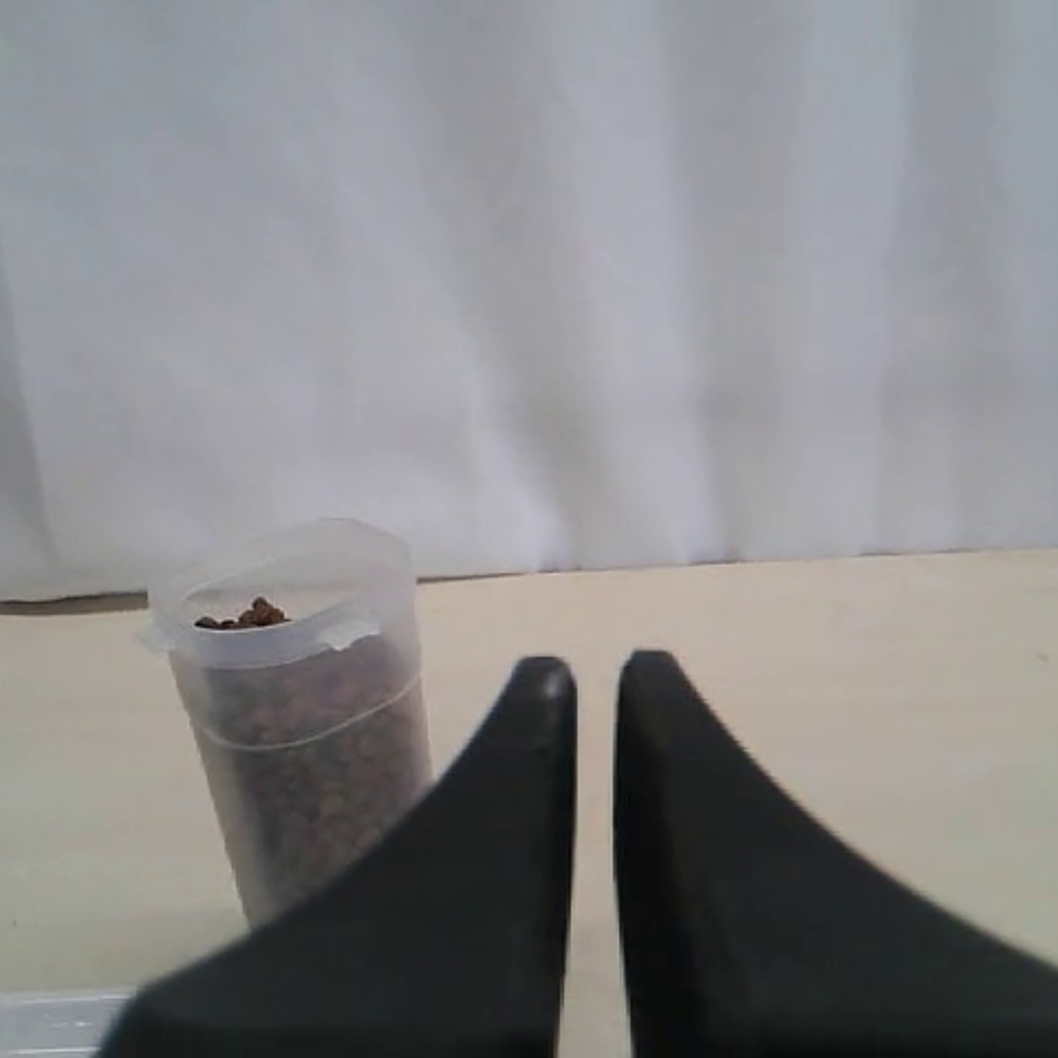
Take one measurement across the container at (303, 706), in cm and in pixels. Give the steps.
Actual span ≈ 7.6 cm
Opposite edges: (199, 751), (417, 679)
Span in the image = sqrt((417 - 199)^2 + (751 - 679)^2) = 230 px
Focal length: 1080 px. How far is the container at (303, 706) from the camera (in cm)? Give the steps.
Depth = focal length * actual span / span in the image = 1080 * 7.6 / 230 = 35.7 cm
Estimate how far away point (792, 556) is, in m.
0.76
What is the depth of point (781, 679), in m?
0.61
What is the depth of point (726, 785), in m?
0.09
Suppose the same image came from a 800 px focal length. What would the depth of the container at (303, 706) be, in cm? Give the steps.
Depth = focal length * actual span / span in the image = 800 * 7.6 / 230 = 26.4 cm
